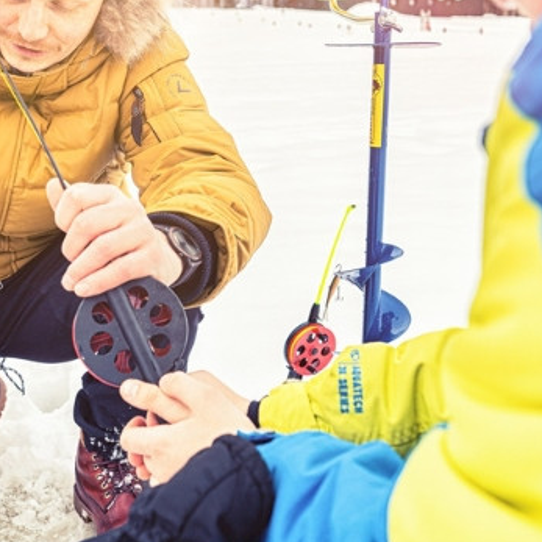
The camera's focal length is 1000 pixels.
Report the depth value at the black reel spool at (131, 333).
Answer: I'd estimate 0.99 m.
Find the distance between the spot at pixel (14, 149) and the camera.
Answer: Roughly 1.38 m from the viewpoint.
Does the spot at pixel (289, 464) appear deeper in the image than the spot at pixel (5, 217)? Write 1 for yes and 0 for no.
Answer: 0
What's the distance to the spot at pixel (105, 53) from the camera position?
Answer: Roughly 1.38 m from the viewpoint.
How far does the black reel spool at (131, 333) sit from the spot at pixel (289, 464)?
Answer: Looks like 0.26 m.
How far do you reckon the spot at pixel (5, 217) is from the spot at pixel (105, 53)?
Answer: About 0.27 m, straight-line.
